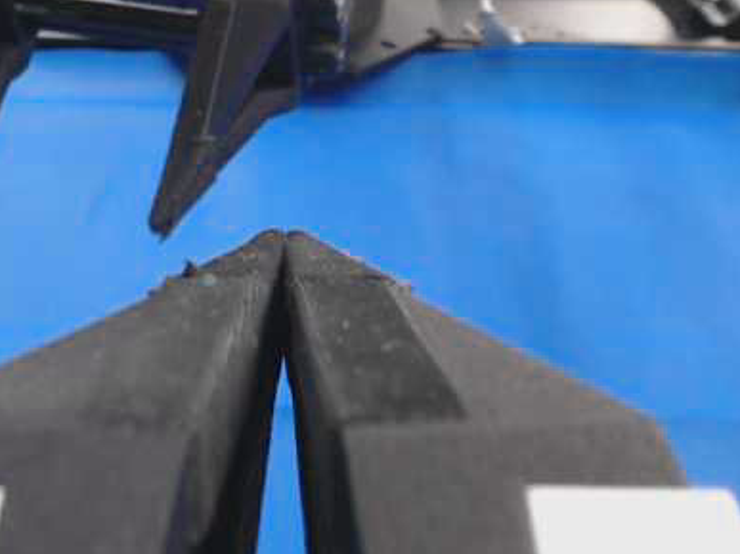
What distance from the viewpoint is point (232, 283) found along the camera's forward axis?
3.88 inches

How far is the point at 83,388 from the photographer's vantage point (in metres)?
0.069

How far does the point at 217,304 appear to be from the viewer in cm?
9.2

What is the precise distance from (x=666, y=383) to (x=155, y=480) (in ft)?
1.644

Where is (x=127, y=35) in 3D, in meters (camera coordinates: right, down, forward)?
(-0.074, -0.073, 0.363)

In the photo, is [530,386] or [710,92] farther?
[710,92]

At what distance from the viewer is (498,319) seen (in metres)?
0.556

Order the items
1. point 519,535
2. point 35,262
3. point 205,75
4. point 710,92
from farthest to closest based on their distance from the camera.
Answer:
point 710,92, point 35,262, point 205,75, point 519,535

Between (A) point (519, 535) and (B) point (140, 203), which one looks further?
(B) point (140, 203)

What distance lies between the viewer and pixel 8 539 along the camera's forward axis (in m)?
0.054

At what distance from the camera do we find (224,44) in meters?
0.325

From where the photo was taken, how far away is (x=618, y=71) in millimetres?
733

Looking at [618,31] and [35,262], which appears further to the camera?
[618,31]

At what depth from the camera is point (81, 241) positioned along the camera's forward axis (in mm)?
573

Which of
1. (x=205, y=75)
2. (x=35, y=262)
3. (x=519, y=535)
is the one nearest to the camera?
(x=519, y=535)

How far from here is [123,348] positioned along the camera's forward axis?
0.257 ft

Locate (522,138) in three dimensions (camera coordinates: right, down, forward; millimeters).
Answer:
(84, -77, 680)

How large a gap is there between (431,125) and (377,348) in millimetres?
607

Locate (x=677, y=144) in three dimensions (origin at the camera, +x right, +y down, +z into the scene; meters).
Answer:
(0.171, -0.075, 0.693)

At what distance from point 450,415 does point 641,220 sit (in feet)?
1.906

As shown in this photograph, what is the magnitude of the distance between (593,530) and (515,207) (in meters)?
0.577

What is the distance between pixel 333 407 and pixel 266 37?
0.272 m

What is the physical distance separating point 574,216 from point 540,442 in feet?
1.883
